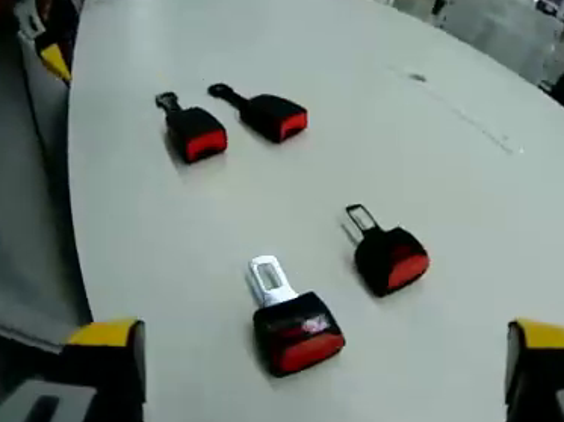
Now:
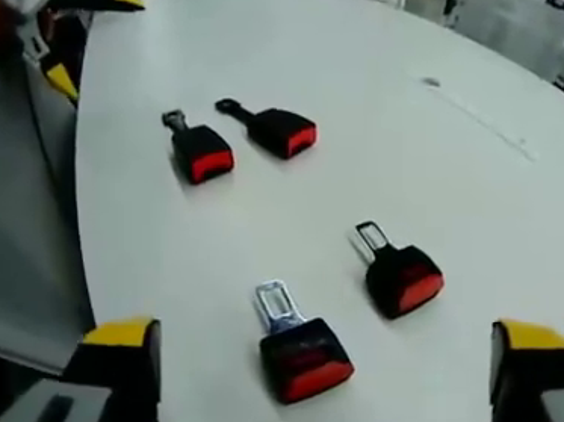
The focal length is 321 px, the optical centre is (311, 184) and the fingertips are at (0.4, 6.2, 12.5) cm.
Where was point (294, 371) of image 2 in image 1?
[286, 343]
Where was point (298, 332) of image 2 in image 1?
[290, 305]
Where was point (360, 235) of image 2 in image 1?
[349, 216]
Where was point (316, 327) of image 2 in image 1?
[308, 300]
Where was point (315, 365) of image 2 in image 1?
[307, 337]
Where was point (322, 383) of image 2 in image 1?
[315, 355]
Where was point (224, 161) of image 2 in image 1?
[218, 141]
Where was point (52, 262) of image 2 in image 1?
[46, 236]
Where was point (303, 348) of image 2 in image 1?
[295, 321]
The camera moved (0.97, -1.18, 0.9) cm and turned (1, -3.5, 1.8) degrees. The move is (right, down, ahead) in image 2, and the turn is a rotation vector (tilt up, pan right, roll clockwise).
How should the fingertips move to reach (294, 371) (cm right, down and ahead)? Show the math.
Same point in image 1: (286, 343)
Lens distortion: too large to triangulate
Depth by eye ≈ 16.6 cm
Right of the camera ≈ -1.0 cm
Down from the camera ≈ 11.0 cm
From the fingertips = (right, down, depth) - fingertips = (-1.0, 11.0, 16.6) - (0.4, 6.2, 12.5) = (-1.4, 4.8, 4.1) cm
Between the fingers? no
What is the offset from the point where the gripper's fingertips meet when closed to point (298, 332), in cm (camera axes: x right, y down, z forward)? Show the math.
Same point in image 1: (290, 305)
Lens distortion: too large to triangulate
Depth by eye ≈ 19.0 cm
Right of the camera ≈ -0.8 cm
Down from the camera ≈ 9.4 cm
From the fingertips = (right, down, depth) - fingertips = (-0.8, 9.4, 19.0) - (0.4, 6.2, 12.5) = (-1.2, 3.2, 6.5) cm
Between the fingers? no
